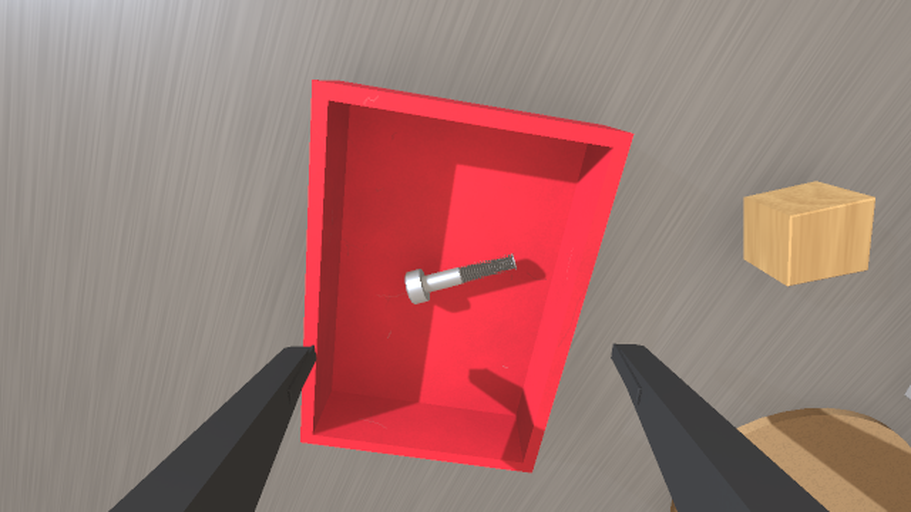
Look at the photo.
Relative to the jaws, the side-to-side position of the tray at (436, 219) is 0.9 cm to the left.
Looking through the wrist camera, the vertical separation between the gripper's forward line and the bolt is 1.0 cm up.
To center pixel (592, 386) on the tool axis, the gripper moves 5.2 cm to the right and 4.3 cm down.
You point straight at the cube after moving 9.9 cm to the right and 3.0 cm up.
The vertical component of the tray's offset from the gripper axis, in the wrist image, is 2.7 cm up.
